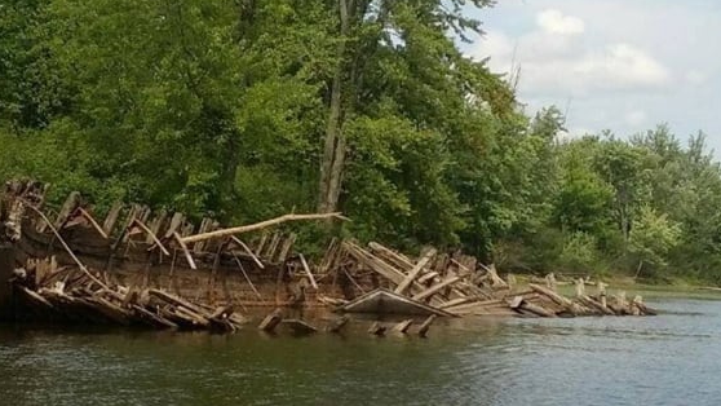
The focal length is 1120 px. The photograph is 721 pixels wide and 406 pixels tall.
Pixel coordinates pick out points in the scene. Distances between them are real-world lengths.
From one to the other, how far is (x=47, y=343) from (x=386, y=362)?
23.1ft

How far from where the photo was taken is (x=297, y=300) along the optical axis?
3633 cm

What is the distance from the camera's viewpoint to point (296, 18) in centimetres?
4496

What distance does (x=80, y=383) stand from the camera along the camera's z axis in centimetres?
1813

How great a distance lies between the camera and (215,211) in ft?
135

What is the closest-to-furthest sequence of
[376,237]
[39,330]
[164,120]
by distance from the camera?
[39,330] → [164,120] → [376,237]

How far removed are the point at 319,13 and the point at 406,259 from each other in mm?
11506

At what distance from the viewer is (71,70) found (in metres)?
43.9

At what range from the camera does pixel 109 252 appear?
1124 inches

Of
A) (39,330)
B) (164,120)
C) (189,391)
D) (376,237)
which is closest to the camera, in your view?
(189,391)

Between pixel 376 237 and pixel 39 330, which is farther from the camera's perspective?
pixel 376 237

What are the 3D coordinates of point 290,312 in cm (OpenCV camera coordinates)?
(-222, 344, 3540)

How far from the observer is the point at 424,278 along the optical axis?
38225 mm

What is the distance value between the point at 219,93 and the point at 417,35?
31.3 feet

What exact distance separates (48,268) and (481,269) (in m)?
35.2

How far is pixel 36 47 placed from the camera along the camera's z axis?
47727 millimetres

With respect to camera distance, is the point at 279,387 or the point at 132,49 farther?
the point at 132,49

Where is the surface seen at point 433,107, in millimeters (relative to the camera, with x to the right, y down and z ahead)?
(3096, -4027, 47233)

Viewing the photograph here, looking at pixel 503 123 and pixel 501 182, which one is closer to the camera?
pixel 503 123

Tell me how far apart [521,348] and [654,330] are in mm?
10807

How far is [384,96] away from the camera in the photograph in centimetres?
4805

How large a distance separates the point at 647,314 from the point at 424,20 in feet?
51.3

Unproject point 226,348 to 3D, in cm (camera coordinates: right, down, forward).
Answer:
(-288, 313, 2426)
